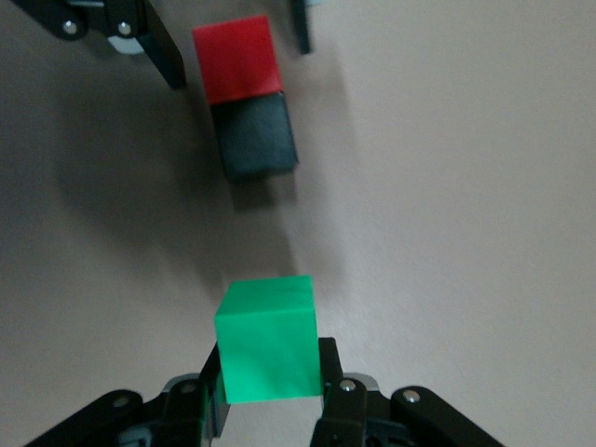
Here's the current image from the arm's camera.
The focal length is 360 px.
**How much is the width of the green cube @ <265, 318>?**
about 3.5 cm

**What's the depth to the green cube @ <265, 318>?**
about 12.6 cm

